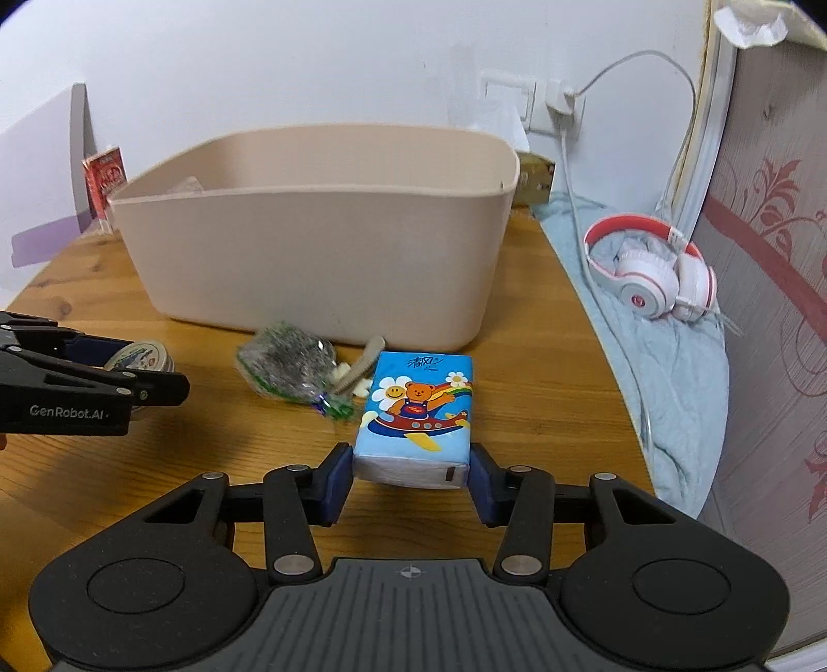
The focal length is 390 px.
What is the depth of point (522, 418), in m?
0.23
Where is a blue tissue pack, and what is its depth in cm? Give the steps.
Pixel: (419, 414)
Edges: (362, 416), (470, 423)
Apparent span = √((470 − 362)² + (423 − 416)²) = 108 px
True span ≈ 4.1 cm
Distance = focal length × true span ÷ apparent span = 390 × 4.1 ÷ 108 = 14.8 cm
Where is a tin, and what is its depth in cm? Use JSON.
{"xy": [145, 357], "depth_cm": 19.9}
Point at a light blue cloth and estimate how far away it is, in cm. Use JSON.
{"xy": [672, 372], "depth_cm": 40.8}
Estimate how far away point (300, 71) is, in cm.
48.3
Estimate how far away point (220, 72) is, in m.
0.47
